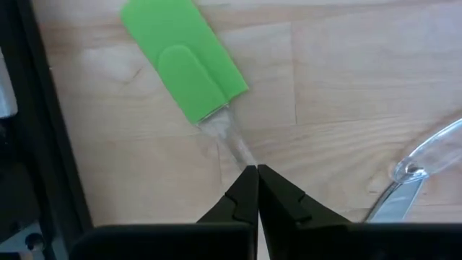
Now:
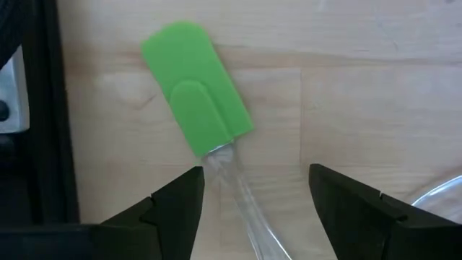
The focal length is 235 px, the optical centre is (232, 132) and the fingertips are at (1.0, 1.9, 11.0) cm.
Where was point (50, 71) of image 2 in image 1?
[29, 51]
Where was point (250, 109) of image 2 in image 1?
[242, 69]
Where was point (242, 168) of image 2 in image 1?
[240, 132]
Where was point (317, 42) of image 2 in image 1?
out of view
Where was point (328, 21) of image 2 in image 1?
out of view
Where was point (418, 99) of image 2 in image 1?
[414, 43]
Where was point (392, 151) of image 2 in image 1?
[390, 101]
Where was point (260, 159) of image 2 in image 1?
[257, 121]
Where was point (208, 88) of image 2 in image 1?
[197, 51]
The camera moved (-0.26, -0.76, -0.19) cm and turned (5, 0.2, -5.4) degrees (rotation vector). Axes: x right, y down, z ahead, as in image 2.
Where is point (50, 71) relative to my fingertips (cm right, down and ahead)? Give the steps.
Same point in image 1: (29, 51)
Lens distortion: small
Without the rotation = (29, 51) rotated by (-5, -0.2, 5.4) degrees = (41, 55)
Disparity in y = 55 - 71 = -16 px
Pixels from centre = 55 - 132 = -77 px
Depth = (focal length × move down - pixels from centre × move ahead) / disparity = (235 × (-0.76) - (-77) × (-0.19)) / (-16) = (-178.6 - 14.63) / (-16) = -193.23 / (-16) = 12.1 cm
Right of the camera = (x - centre x) × depth / focal length = (50 - 232) × 12.1 / 235 = -9.4 cm
Down from the camera = (y - centre y) × depth / focal length = (71 - 132) × 12.1 / 235 = -3.1 cm
From the fingertips = (right, down, depth) - fingertips = (-9.4, -3.1, 12.1) - (1.0, 1.9, 11.0) = (-10.4, -5.0, 1.1) cm
Between the fingers? no
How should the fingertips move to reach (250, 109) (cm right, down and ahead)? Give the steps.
Same point in image 1: (242, 69)
Lens distortion: small
Without the rotation = (242, 69) rotated by (-5, -0.2, 5.4) degrees = (246, 92)
Disparity in y = 92 - 109 = -17 px
Pixels from centre = 92 - 132 = -40 px
Depth = (focal length × move down - pixels from centre × move ahead) / disparity = (235 × (-0.76) - (-40) × (-0.19)) / (-17) = (-178.6 - 7.6) / (-17) = -186.2 / (-17) = 11.0 cm
Right of the camera = (x - centre x) × depth / focal length = (250 - 232) × 11.0 / 235 = 0.8 cm
Down from the camera = (y - centre y) × depth / focal length = (109 - 132) × 11.0 / 235 = -1.1 cm
From the fingertips = (right, down, depth) - fingertips = (0.8, -1.1, 11.0) - (1.0, 1.9, 11.0) = (-0.2, -3.0, 0.0) cm
Between the fingers? no
